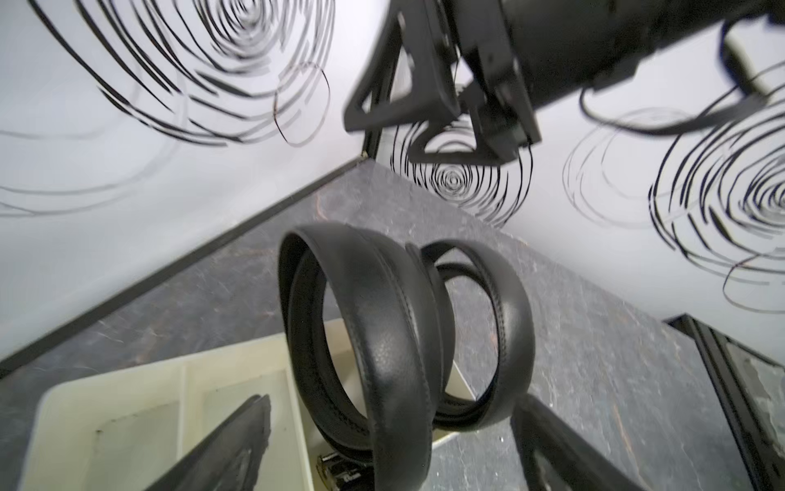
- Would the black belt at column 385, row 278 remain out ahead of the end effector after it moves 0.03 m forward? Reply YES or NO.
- YES.
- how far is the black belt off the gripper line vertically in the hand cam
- 0.014 m up.
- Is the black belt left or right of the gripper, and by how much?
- 0.002 m left.
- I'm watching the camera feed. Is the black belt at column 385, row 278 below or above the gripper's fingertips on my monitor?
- Above.
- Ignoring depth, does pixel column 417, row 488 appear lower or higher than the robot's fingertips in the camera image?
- Lower.
